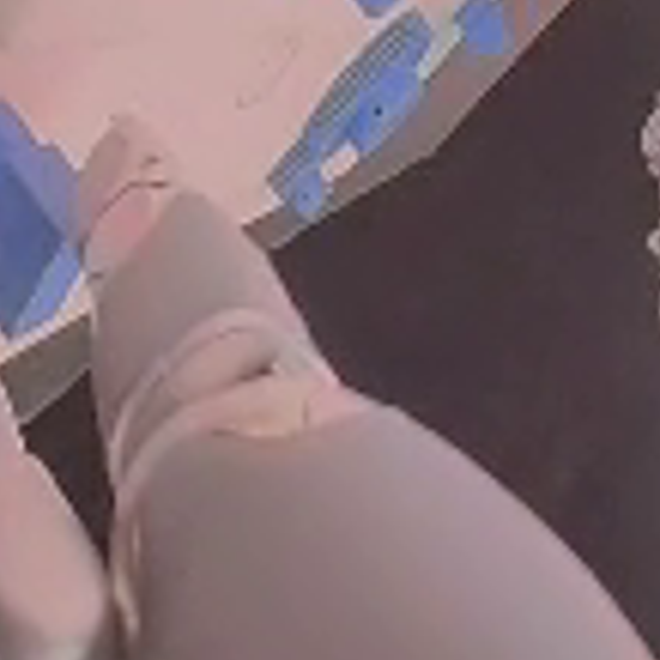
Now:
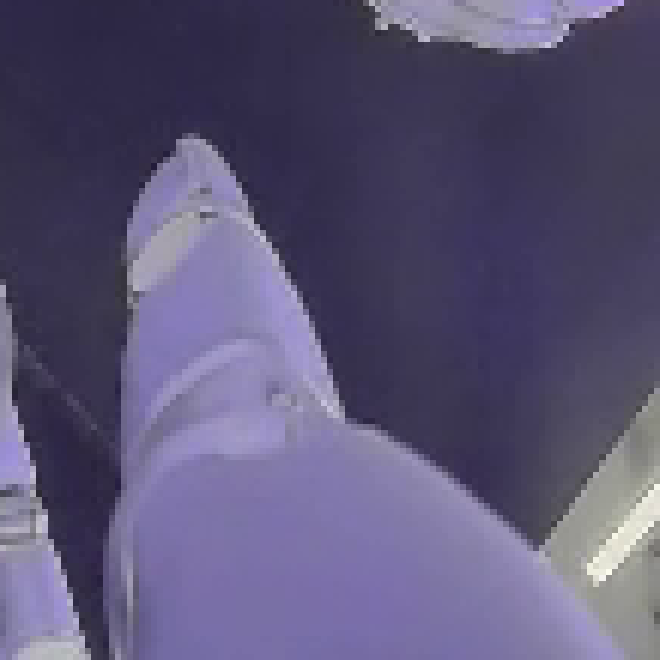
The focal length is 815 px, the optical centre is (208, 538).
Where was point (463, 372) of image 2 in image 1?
out of view
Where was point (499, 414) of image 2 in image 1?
out of view
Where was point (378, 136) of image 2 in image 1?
out of view
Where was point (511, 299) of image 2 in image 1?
out of view
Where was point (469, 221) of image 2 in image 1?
out of view
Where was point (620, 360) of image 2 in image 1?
out of view
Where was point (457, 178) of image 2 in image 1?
out of view
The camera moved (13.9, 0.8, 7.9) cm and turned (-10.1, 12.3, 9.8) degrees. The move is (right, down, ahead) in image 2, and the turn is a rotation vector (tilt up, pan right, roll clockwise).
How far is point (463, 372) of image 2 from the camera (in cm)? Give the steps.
In image 1: out of view, so can't triangulate
Depth by eye ~ 125.3 cm
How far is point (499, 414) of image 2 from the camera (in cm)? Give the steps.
In image 1: out of view, so can't triangulate
Depth by eye ~ 128.7 cm
